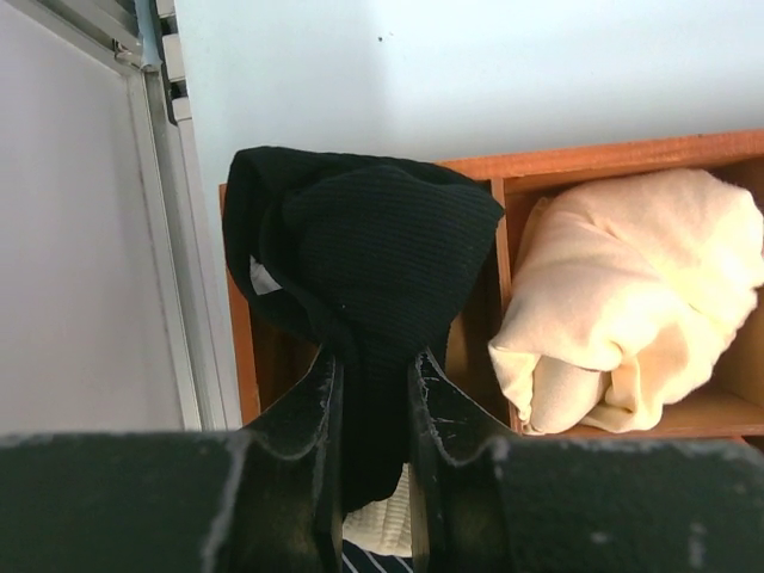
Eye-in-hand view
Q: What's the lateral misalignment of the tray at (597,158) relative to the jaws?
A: For the tray at (597,158): 6.4 centimeters right.
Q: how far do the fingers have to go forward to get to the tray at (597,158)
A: 3.6 centimeters from the fingertips.
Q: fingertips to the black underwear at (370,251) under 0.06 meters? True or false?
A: True.
